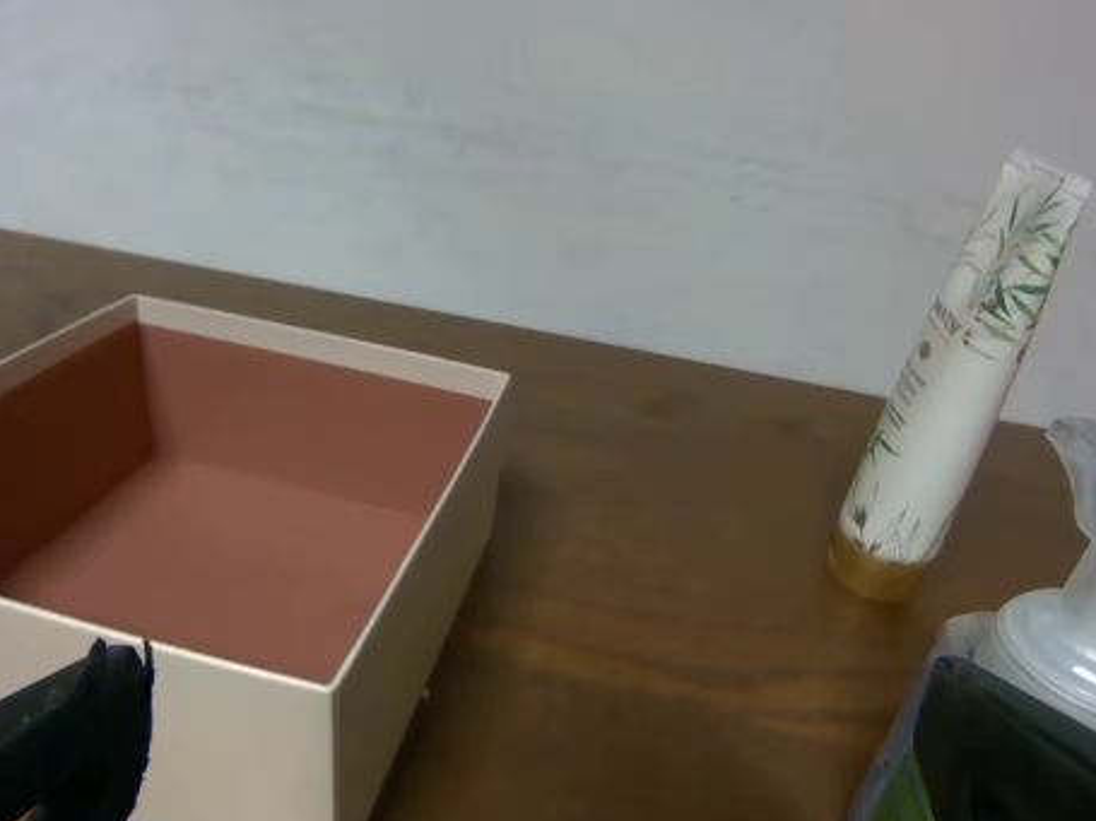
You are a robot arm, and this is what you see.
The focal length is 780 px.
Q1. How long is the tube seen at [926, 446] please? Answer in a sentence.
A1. The maximum extent of the tube seen at [926, 446] is roughly 20.4 centimeters.

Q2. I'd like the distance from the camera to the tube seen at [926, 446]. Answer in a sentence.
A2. The camera is separated from the tube seen at [926, 446] by 33.6 centimeters.

